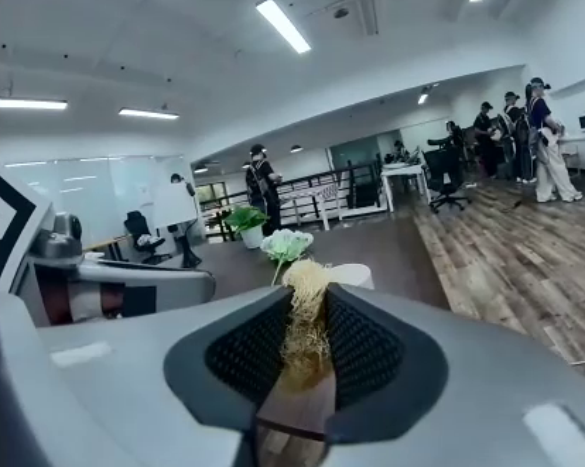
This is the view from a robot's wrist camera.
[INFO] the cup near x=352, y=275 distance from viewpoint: 0.3 m
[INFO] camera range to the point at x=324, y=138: 4.6 m
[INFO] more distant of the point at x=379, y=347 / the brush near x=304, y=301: the brush near x=304, y=301
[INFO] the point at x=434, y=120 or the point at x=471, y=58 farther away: the point at x=434, y=120
